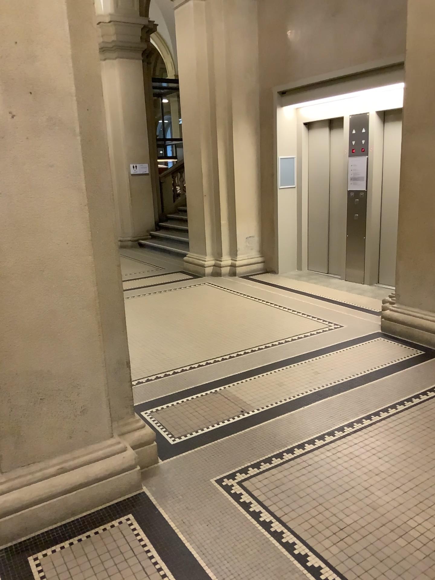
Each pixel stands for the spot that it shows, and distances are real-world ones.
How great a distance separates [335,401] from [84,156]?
7.46 feet

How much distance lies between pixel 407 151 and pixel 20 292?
354cm

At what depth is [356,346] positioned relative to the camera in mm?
4281

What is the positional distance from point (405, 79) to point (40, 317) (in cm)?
376

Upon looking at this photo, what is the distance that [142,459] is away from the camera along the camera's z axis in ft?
8.50

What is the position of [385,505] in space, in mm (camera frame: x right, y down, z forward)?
(798, 1049, 2279)

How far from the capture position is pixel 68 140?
7.07 feet

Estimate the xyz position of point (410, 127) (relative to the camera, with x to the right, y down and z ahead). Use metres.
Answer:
(1.68, -1.36, 4.19)

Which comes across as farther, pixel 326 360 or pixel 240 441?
pixel 326 360

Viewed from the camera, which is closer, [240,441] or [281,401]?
[240,441]

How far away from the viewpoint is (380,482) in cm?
244

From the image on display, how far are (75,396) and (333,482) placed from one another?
137 cm

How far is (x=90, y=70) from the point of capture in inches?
89.5

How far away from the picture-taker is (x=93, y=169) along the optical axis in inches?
91.0

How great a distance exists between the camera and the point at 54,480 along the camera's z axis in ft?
7.47

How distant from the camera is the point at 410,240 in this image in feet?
14.2

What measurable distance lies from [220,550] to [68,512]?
0.76m

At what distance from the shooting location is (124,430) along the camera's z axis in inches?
104

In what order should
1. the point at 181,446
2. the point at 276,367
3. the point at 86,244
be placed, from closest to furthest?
the point at 86,244
the point at 181,446
the point at 276,367

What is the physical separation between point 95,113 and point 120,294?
2.96 ft

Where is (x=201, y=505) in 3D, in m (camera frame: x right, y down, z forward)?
(-0.07, 1.08, 2.34)

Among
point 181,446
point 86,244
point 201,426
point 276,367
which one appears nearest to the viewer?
point 86,244
